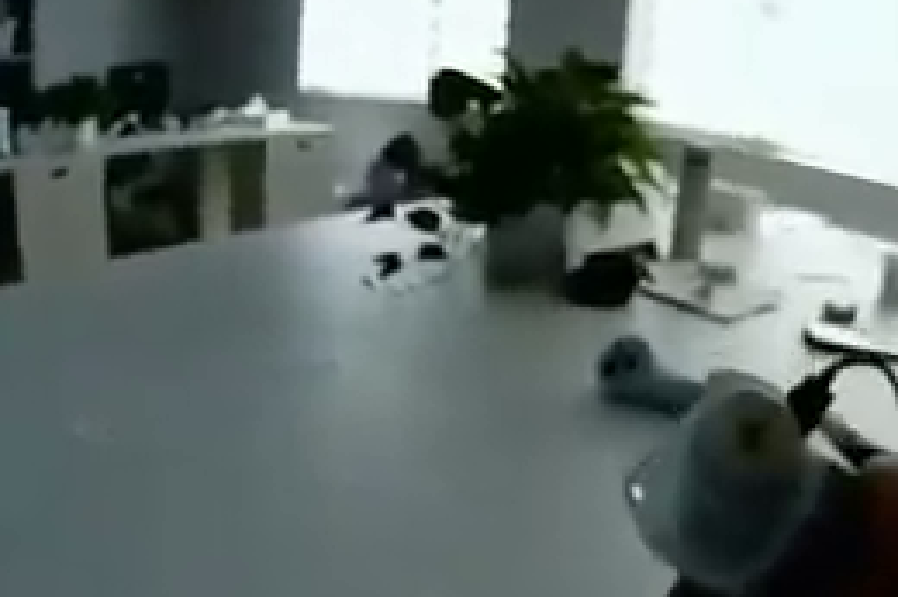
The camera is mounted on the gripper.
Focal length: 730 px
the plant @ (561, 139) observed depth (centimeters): 100.7
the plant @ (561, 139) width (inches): 11.3
